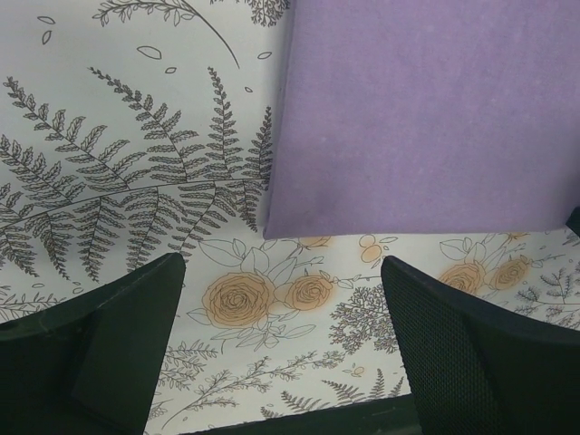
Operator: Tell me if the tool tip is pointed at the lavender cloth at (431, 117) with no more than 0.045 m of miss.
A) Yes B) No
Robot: B
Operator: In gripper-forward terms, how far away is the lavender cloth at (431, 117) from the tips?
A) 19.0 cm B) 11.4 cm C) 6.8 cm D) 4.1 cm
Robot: C
